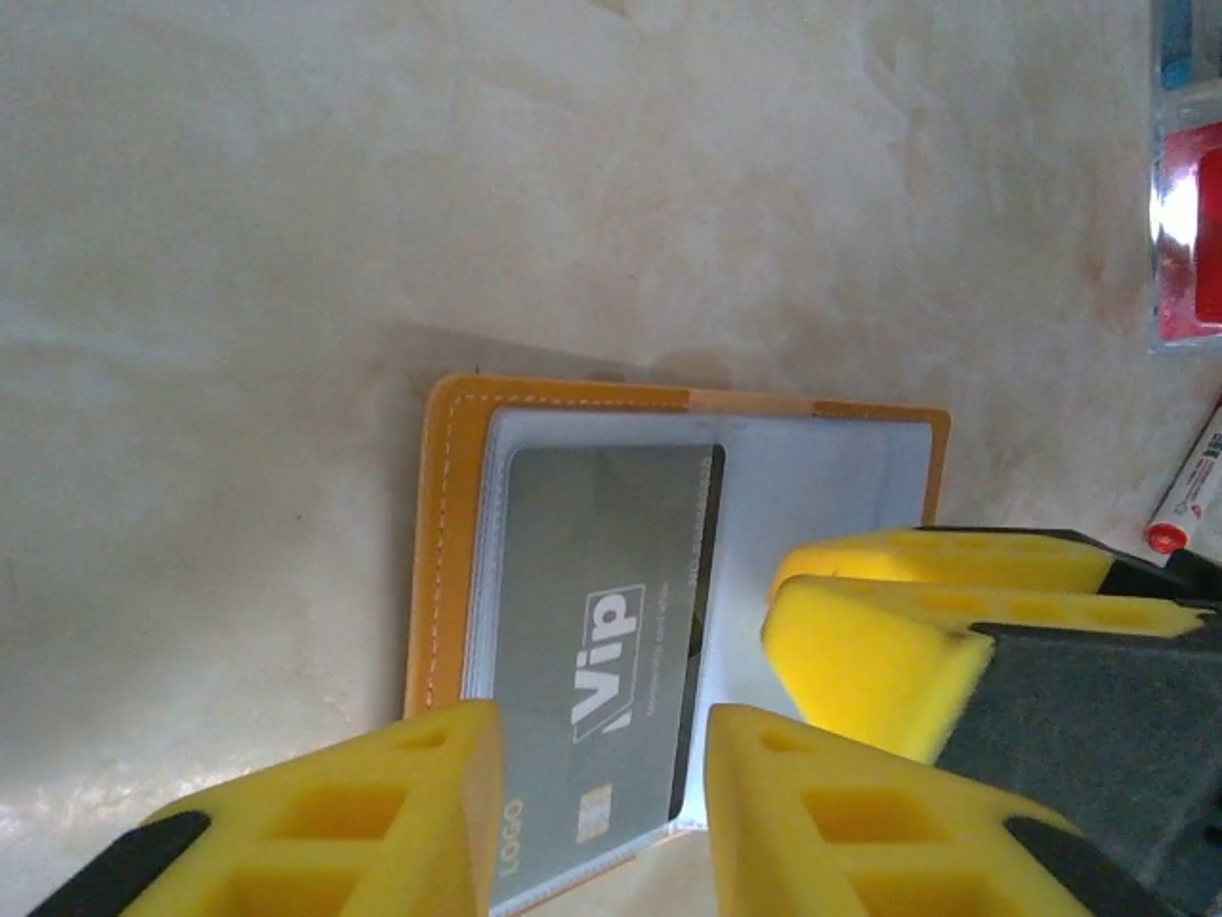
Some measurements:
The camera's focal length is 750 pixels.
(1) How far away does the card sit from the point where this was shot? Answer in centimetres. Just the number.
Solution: 14.9
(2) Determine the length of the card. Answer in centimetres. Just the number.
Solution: 8.4
